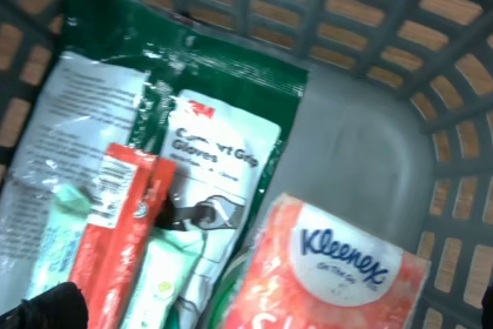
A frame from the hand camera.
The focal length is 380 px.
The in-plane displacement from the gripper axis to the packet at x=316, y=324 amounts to 1.0 centimetres right and 2.3 centimetres down.
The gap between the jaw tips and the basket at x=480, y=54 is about 12.5 centimetres.
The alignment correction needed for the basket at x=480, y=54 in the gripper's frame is 7.9 centimetres right and 4.6 centimetres up.
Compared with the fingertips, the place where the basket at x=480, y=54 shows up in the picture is higher.
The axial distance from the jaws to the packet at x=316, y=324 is 1.3 centimetres.
